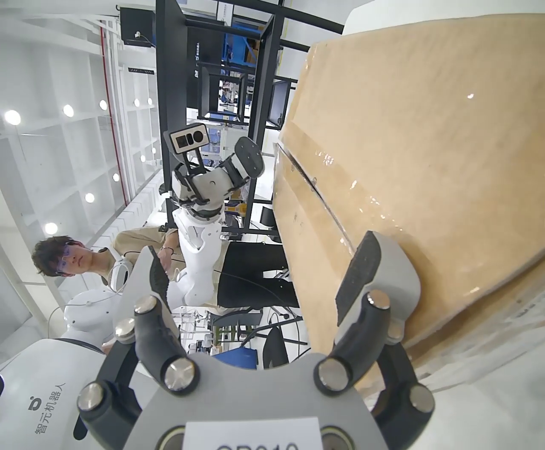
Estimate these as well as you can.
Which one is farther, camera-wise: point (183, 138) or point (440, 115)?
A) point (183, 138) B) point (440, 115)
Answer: A)
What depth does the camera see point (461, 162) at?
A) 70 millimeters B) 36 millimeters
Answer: A)
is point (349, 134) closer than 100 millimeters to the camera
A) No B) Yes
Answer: A)
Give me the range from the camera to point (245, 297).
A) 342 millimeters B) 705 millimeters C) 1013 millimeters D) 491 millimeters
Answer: C)
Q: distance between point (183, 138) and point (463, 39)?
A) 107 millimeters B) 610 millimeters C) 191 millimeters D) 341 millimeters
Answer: D)
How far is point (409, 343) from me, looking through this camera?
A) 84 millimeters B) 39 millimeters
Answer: A)
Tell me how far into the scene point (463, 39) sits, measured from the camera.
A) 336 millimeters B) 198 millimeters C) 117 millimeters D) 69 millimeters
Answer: D)
